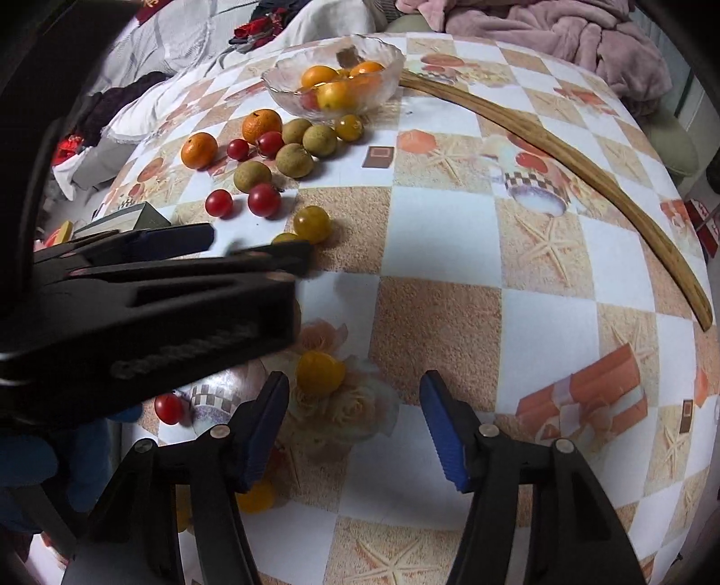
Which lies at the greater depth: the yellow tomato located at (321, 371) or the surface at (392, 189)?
the surface at (392, 189)
